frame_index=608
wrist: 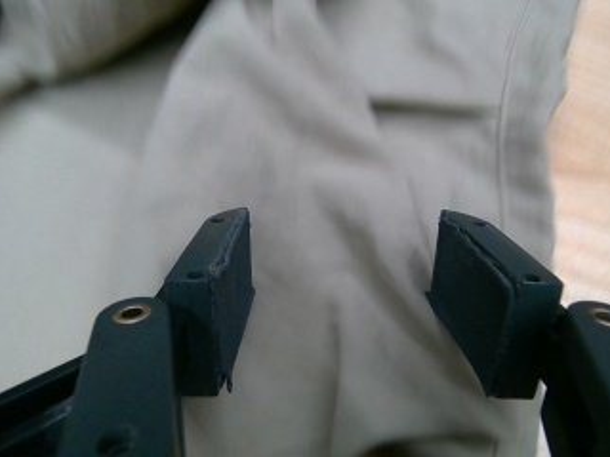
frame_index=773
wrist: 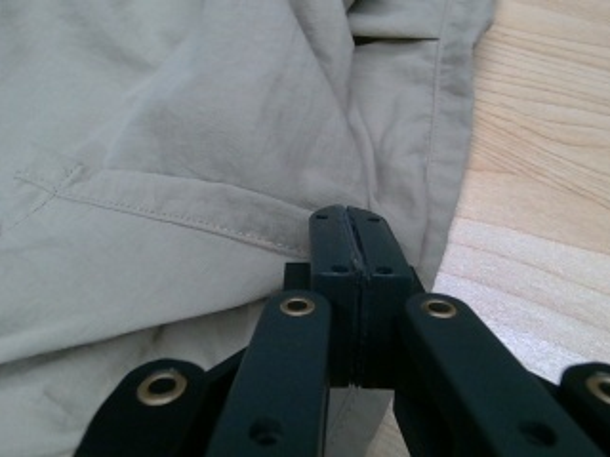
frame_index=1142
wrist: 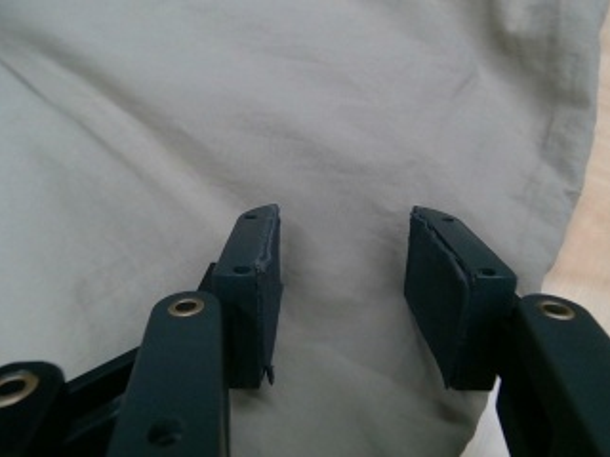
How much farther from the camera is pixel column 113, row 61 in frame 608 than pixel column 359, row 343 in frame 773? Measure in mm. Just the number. 67
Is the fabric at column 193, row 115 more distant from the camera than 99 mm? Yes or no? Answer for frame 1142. Yes
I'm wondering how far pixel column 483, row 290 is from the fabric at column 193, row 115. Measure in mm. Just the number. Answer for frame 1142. 97
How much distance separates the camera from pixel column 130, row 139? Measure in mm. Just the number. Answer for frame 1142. 122
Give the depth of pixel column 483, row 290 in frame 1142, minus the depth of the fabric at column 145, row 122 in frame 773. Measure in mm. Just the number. -64
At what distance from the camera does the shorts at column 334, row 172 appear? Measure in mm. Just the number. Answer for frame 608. 111
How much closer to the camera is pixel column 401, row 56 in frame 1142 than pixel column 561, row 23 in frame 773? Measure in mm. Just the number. 32
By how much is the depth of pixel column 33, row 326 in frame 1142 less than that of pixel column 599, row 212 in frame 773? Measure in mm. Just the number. 42
